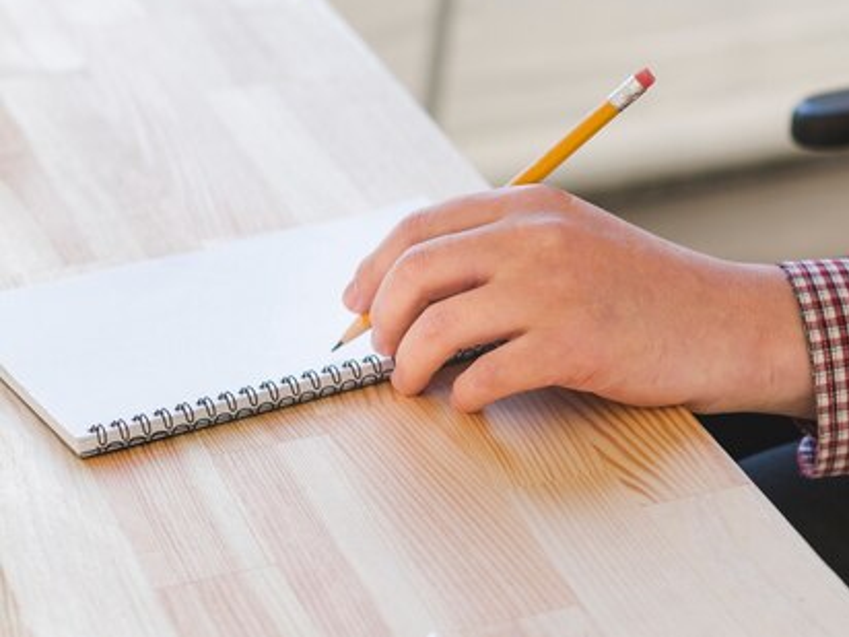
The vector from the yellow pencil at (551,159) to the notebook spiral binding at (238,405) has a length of 0.17 meters.
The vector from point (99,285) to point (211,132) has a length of 0.15 meters.
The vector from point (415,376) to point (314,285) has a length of 0.09 meters.
